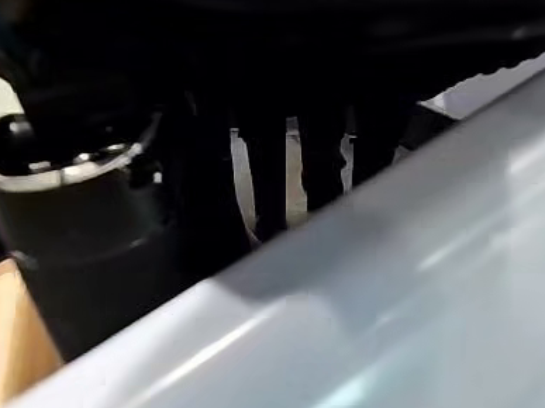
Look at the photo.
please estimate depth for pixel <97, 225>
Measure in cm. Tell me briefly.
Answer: From the viewpoint of this photo, pixel <97, 225> is 6.3 cm away.
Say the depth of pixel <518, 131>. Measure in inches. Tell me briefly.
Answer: The estimated depth of pixel <518, 131> from the camera is 2.7 in.
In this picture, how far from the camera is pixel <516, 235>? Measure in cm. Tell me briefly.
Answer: In this image, the depth of pixel <516, 235> is roughly 6.5 cm.
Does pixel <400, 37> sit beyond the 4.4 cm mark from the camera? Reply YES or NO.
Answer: YES
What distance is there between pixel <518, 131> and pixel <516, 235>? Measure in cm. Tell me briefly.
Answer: The distance separating pixel <518, 131> and pixel <516, 235> is roughly 1.7 cm.
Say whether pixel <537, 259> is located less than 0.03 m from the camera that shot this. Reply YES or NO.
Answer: NO
